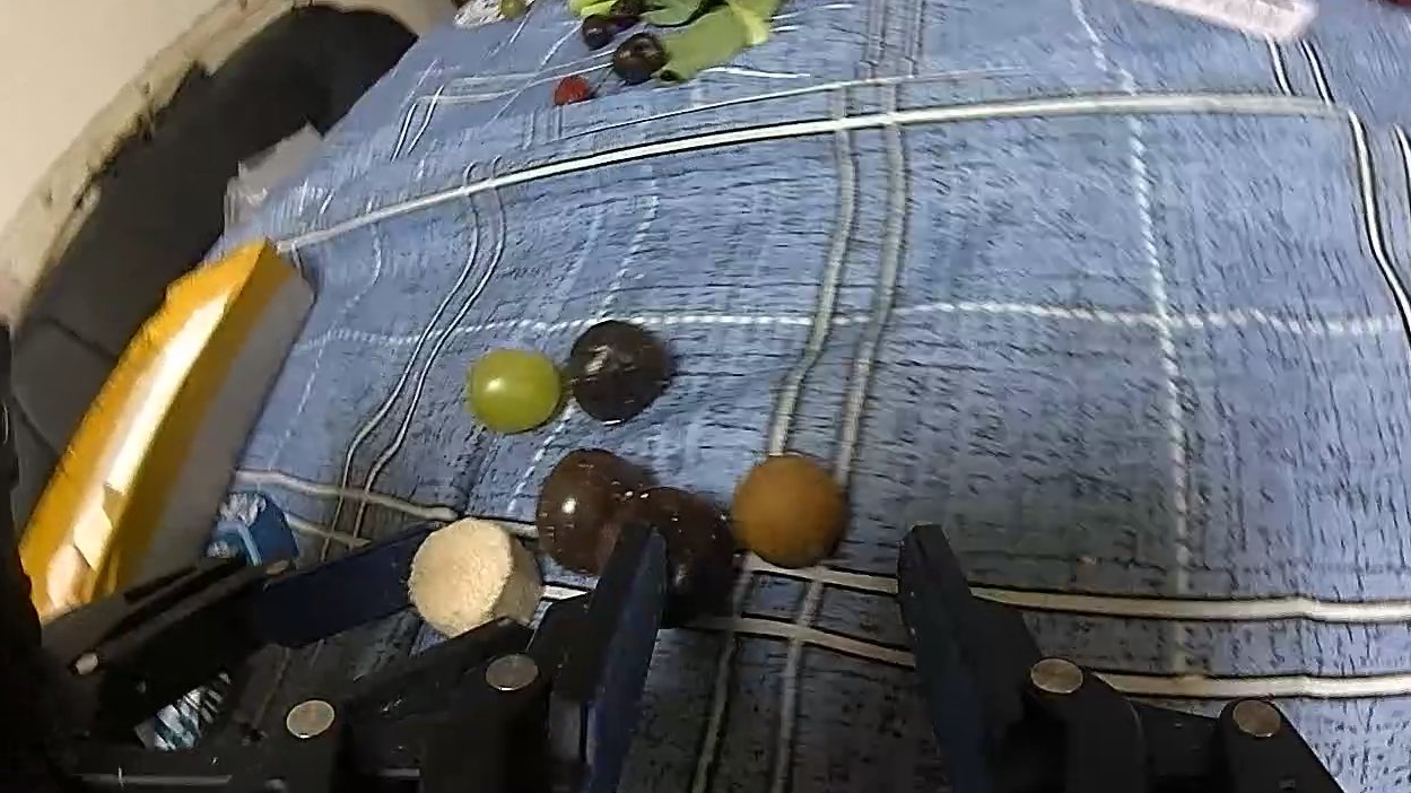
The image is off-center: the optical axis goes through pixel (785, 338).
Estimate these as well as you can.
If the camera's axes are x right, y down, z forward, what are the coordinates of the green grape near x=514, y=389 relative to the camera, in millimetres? (-72, 8, 181)
